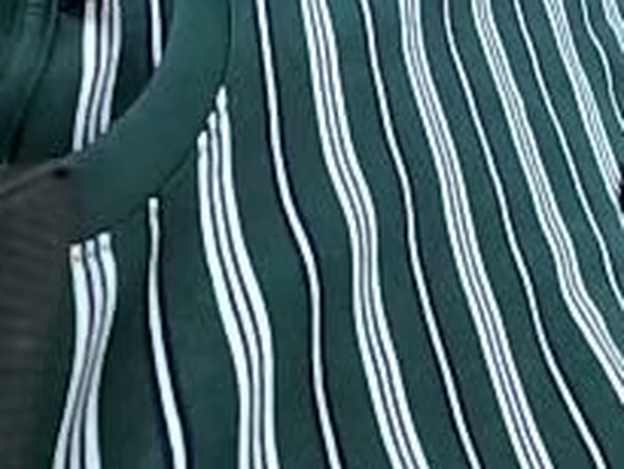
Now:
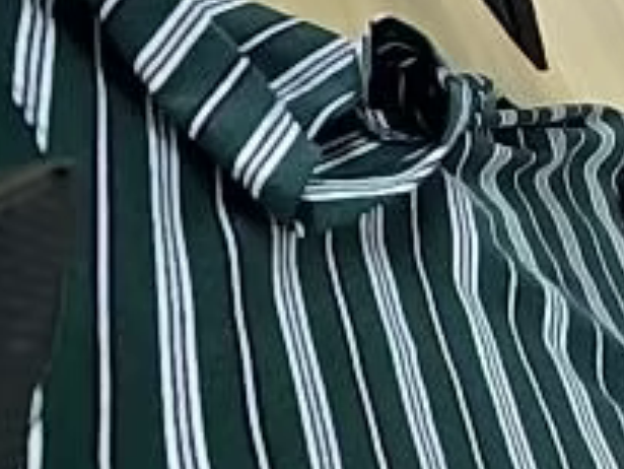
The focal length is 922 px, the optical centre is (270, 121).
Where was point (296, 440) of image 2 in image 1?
[435, 147]
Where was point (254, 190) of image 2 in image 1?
out of view
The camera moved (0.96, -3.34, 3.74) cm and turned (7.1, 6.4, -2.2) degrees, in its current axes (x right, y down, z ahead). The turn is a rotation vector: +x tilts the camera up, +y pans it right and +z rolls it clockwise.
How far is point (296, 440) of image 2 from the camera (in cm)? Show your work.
In image 1: (435, 147)
Lens distortion: small
With the camera's turn undone = (435, 147) rotated by (-7.1, -6.4, 2.2) degrees = (328, 266)
Shift in y = 266 - 440 = -174 px
Pixels from centre = 266 - 121 = 145 px
Depth = (focal length * move down - pixels from centre * move ahead) / shift = (922 * (-3.34) - 145 * 3.74) / (-174) = (-3079.48 - 542.3) / (-174) = -3621.78 / (-174) = 20.8 cm
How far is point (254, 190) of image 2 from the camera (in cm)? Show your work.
In image 1: out of view, so can't triangulate
Depth by eye ≈ 24.3 cm
